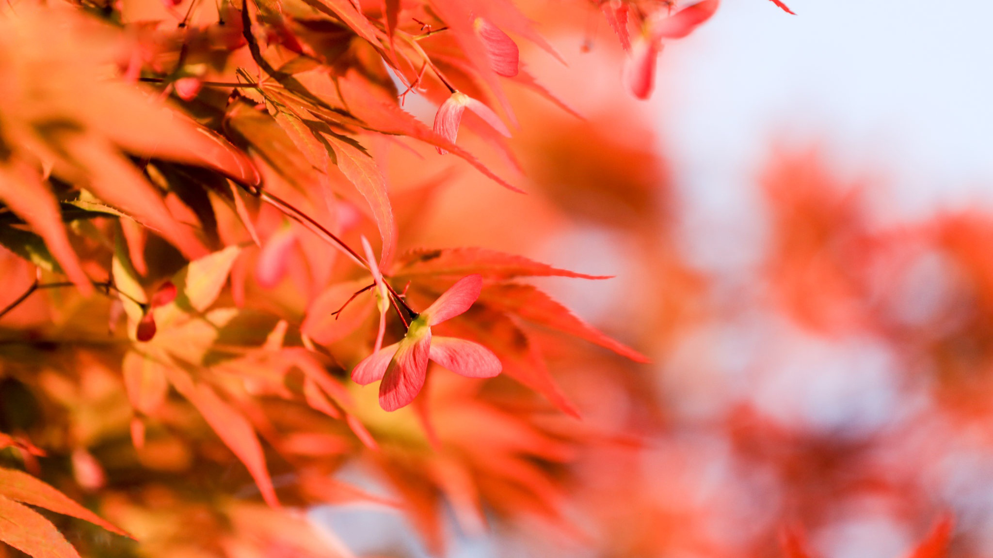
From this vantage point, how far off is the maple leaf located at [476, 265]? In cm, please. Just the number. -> 15.4
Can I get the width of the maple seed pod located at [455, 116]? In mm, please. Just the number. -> 13
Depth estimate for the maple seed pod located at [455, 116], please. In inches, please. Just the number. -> 5.7
